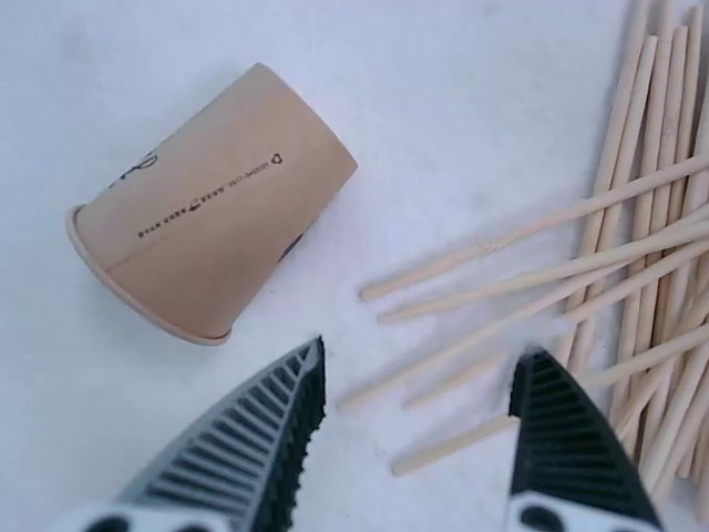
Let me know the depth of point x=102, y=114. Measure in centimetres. Point x=102, y=114 sits about 22.5 centimetres away.
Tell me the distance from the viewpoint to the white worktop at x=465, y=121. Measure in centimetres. I'd say 20.0 centimetres.
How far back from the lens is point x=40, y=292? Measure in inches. Point x=40, y=292 sits about 9.4 inches away.
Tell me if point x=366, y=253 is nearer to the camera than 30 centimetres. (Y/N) Y
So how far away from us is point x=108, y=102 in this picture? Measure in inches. The camera is 8.8 inches from point x=108, y=102.
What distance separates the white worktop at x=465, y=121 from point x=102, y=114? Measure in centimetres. approx 16.0 centimetres
